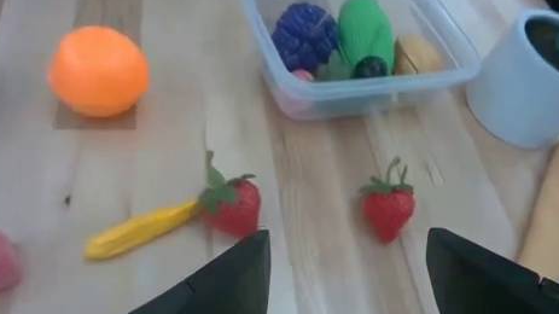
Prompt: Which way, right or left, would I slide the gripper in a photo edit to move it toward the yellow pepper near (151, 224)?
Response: left

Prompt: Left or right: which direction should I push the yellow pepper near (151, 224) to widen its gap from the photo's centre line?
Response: left

